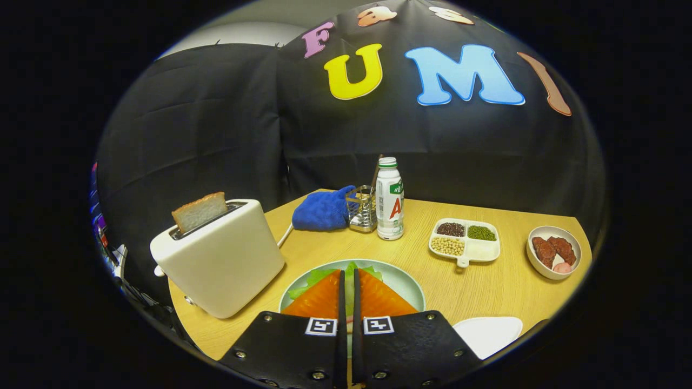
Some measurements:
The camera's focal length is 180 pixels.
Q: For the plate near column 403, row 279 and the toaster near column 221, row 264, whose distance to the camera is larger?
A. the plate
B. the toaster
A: A.
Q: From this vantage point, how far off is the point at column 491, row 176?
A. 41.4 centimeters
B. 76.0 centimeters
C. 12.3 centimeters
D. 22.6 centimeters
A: A.
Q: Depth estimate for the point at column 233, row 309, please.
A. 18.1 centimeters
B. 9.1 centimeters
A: A.
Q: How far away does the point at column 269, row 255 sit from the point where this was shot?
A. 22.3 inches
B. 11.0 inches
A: B.
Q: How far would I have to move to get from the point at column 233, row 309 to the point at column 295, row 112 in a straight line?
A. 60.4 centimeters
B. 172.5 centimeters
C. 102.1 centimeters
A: C.
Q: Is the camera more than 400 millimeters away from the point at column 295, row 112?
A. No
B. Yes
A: B.
